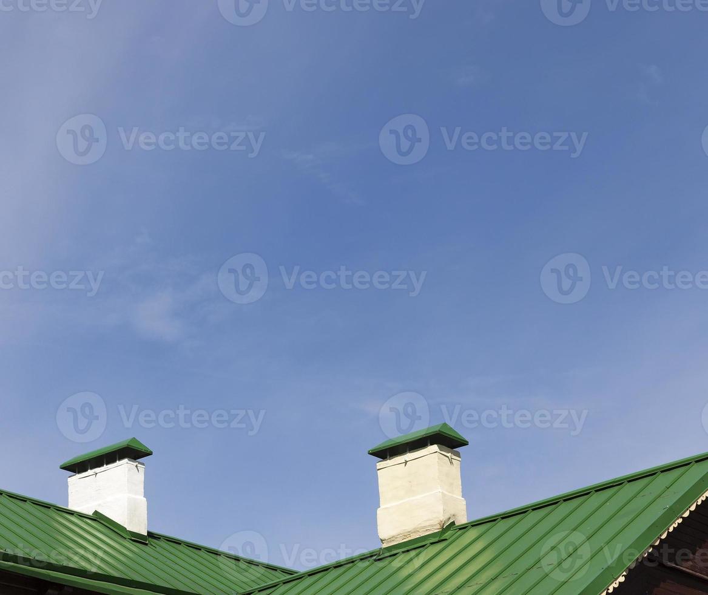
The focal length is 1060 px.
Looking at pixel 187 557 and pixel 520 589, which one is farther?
pixel 187 557

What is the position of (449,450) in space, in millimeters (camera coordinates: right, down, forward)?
(1888, 3024, 21016)

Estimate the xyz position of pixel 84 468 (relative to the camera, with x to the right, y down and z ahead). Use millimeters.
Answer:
(-5966, 3783, 23484)

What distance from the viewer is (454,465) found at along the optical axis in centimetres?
2098

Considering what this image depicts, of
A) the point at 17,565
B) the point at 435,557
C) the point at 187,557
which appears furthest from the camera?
the point at 187,557

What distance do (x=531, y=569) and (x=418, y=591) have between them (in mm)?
2240

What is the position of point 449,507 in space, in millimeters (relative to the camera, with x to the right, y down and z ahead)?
(1820, 4006, 20266)

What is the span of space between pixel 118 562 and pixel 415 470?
591 cm

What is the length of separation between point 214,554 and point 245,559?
906 millimetres

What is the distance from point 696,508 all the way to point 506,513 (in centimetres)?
358

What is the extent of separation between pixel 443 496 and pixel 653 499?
5160 millimetres

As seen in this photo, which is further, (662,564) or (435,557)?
(435,557)

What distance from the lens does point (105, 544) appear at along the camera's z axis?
20688mm

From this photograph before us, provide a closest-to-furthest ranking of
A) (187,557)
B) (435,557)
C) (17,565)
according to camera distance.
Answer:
(17,565) → (435,557) → (187,557)

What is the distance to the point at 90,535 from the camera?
68.3 feet

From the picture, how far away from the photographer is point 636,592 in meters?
15.2

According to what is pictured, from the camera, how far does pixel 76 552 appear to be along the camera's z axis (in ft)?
62.6

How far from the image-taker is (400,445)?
21219 mm

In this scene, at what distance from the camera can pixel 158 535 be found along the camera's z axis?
23.0 meters

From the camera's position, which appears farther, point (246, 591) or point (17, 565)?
point (246, 591)

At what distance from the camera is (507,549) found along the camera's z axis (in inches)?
674

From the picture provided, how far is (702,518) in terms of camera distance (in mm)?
16469

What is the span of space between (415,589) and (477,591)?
1550 millimetres
